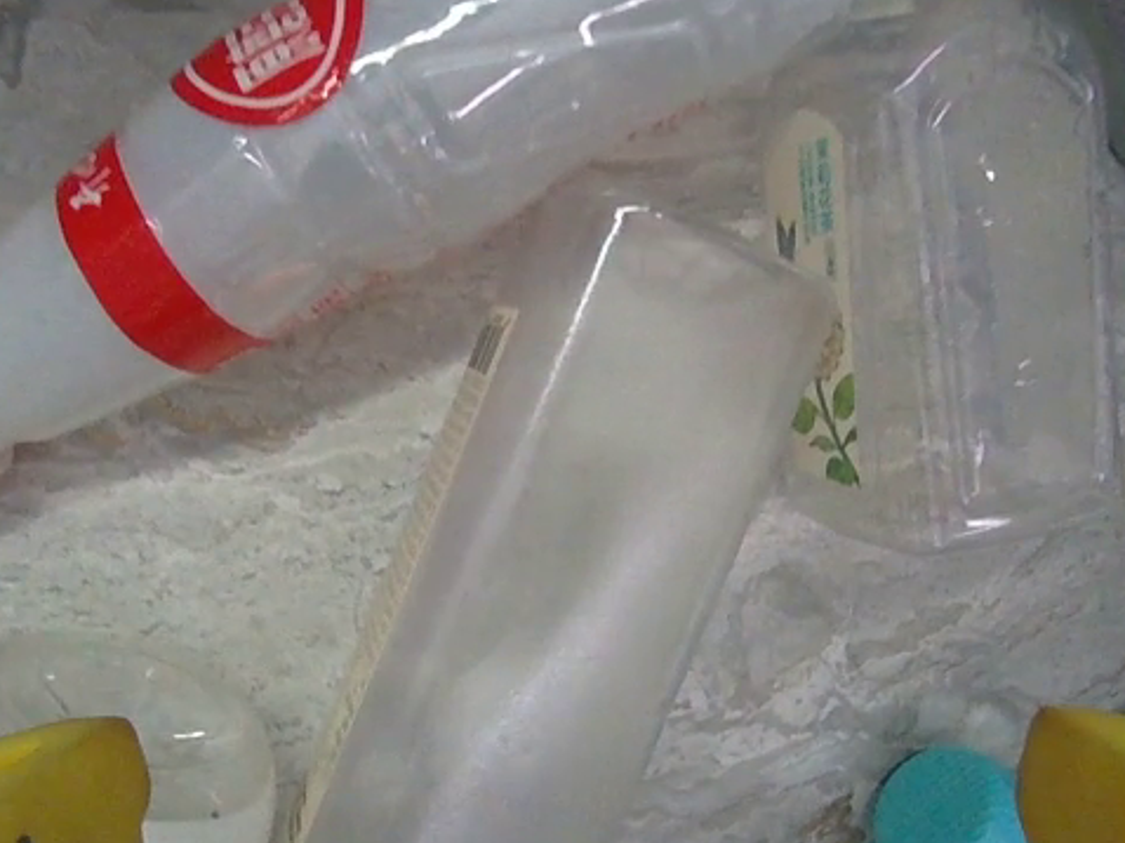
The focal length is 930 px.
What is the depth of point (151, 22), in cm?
18.6
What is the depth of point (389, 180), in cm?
15.0
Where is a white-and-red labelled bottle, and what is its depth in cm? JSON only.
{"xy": [408, 100], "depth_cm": 14.6}
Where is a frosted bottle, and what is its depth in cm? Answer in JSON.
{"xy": [937, 135], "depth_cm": 16.9}
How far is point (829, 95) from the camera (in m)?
0.18
